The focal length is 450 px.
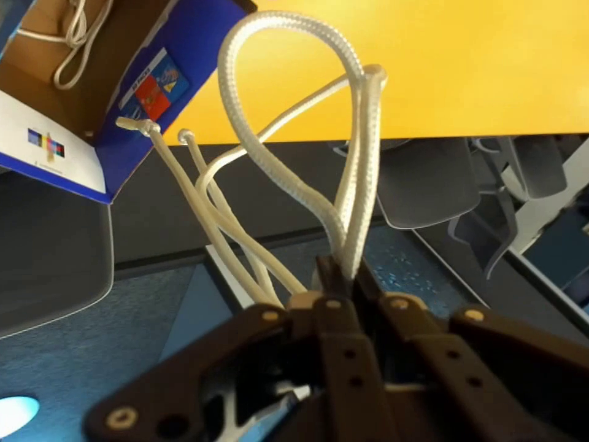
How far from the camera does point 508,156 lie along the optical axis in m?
1.741

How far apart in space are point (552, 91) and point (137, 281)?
201.0 centimetres

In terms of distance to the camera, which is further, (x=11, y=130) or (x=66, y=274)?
(x=66, y=274)

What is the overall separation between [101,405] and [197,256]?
96.09 inches

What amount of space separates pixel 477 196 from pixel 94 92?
110.0 centimetres

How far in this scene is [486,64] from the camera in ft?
3.611

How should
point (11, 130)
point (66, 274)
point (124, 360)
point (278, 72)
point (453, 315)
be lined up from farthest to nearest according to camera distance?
point (124, 360) → point (278, 72) → point (66, 274) → point (11, 130) → point (453, 315)

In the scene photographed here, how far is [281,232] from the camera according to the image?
2655mm

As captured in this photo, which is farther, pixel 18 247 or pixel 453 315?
pixel 18 247

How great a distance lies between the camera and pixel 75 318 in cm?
230.4

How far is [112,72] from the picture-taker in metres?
0.479

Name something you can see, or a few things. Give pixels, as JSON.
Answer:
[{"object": "looped cream-white braided cord", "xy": [270, 165]}]

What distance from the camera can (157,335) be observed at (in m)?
2.893

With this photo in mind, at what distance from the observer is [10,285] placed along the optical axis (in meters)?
0.592

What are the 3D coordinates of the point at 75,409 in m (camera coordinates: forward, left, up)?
(2.985, 1.510, -1.296)

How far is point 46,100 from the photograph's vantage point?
52.5cm

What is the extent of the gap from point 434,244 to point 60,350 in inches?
105.95

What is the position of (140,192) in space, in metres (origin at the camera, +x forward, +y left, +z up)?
(1.893, 0.665, 0.123)
